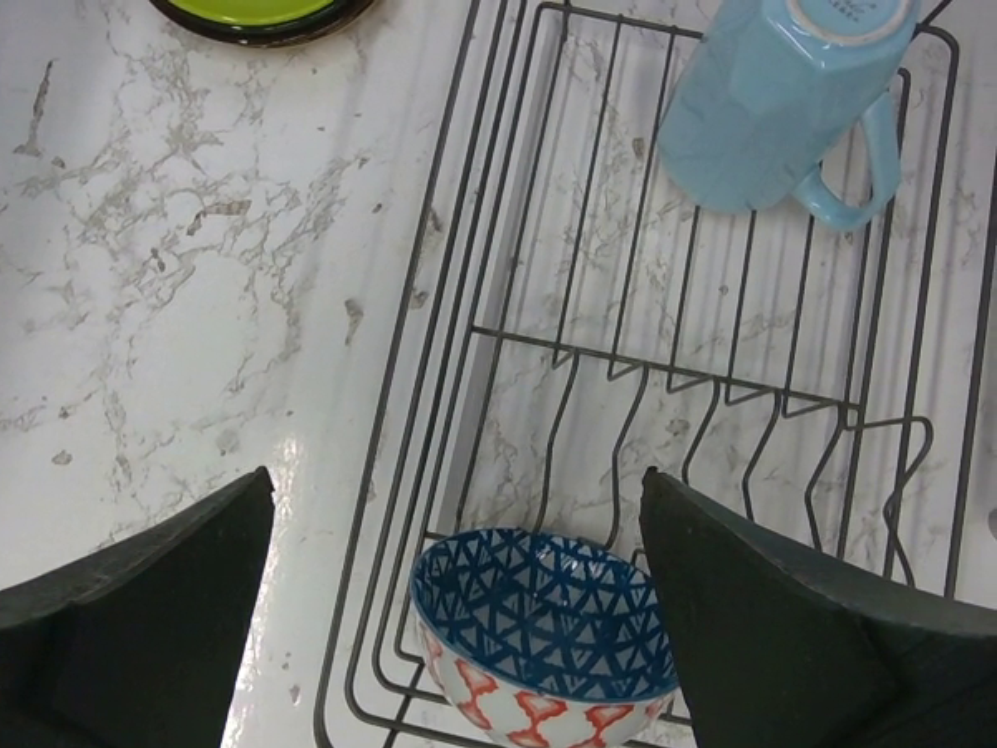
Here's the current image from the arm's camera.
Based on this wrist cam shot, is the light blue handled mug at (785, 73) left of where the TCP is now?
No
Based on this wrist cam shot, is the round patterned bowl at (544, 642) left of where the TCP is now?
No
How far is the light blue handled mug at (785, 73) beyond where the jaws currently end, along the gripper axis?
~17.5 centimetres
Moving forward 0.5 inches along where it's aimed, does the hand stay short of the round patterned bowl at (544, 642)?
Yes
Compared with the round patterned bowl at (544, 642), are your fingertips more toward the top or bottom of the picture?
Top
